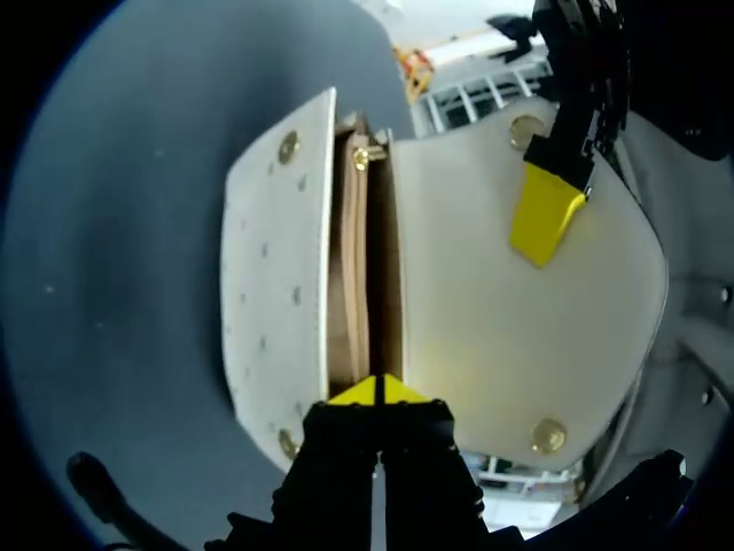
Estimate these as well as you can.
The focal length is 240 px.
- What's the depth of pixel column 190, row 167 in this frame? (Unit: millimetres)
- Relative to the camera, pixel column 190, row 167 sits at a depth of 133 mm.
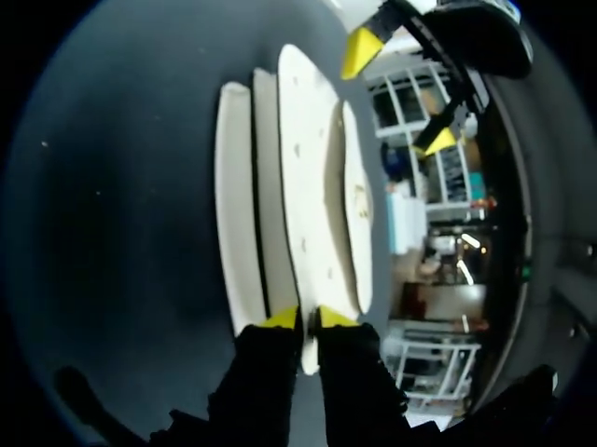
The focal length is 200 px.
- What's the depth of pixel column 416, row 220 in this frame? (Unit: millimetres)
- Relative to the camera, pixel column 416, row 220 sits at a depth of 1527 mm.
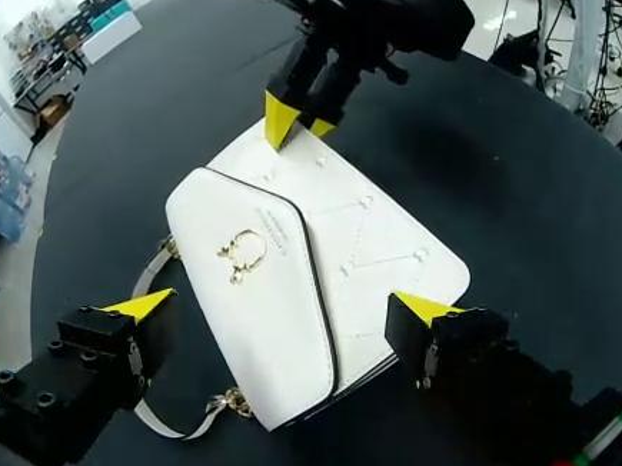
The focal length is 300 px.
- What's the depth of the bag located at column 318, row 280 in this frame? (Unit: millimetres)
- Relative to the camera, the bag located at column 318, row 280 sits at a depth of 165 mm.
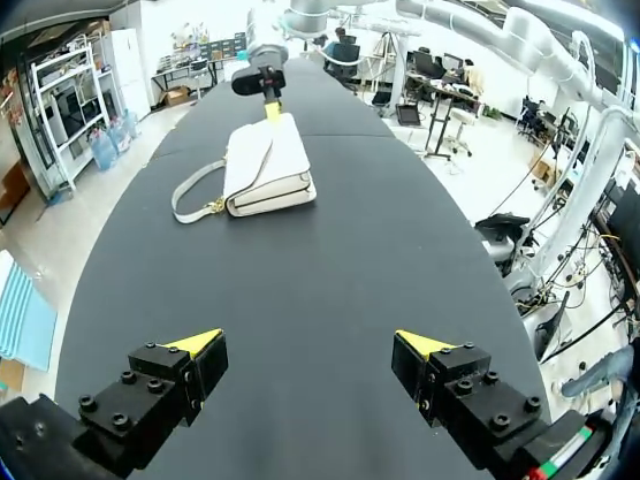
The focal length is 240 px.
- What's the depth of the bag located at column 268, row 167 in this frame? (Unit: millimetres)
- Relative to the camera, the bag located at column 268, row 167 sits at a depth of 350 mm.
